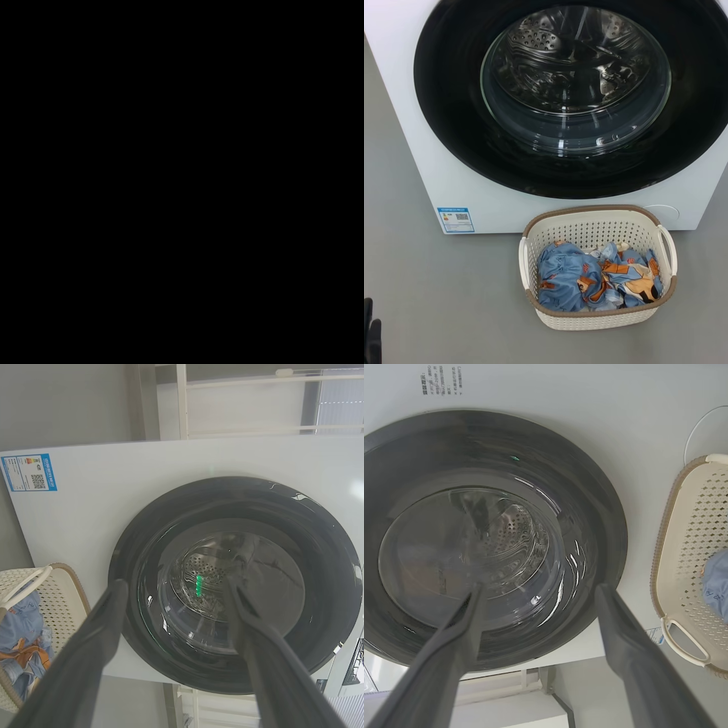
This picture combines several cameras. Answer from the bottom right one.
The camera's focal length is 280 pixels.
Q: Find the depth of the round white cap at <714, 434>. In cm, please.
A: 43.6 cm
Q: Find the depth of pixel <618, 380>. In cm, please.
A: 36.6 cm
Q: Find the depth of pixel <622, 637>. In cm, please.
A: 7.7 cm
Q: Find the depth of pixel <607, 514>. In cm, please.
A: 40.5 cm
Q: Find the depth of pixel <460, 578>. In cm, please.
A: 49.2 cm
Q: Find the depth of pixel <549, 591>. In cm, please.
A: 52.4 cm
